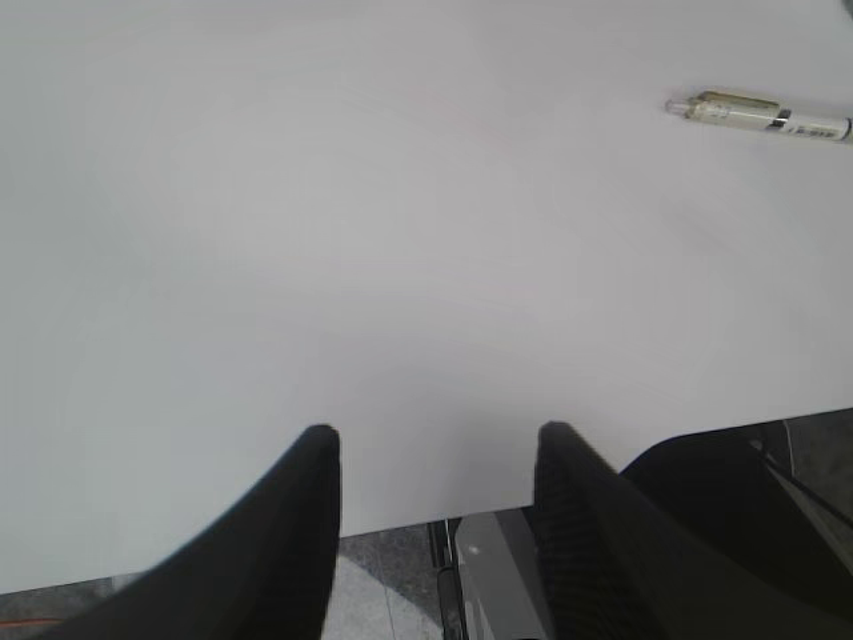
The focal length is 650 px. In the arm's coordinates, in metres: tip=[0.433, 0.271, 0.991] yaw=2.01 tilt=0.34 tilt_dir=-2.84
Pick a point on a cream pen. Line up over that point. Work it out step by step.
Cream pen: pixel (760, 115)
Spot straight below the gripper: (412, 345)
Error right in the picture ≈ 0.178 m
Error up in the picture ≈ 0.122 m
Picture right, in the arm's axes = (cos(yaw), sin(yaw)) = (cos(2.01), sin(2.01)) = (-0.425, 0.905)
Picture up, in the arm's axes = (-sin(yaw), cos(yaw)) = (-0.905, -0.425)
Move = error right × picture right + error up × picture up = 0.178 × (-0.425, 0.905) + 0.122 × (-0.905, -0.425) = (-0.186, 0.109) m
New position = tip + move = (0.433, 0.271) + (-0.186, 0.109) = (0.247, 0.380) m
Length of the move = √((-0.186)² + 0.109²) = 0.216 m
Lined up to begin with (within 0.02 m)? 0.216 ≥ 0.02, so no
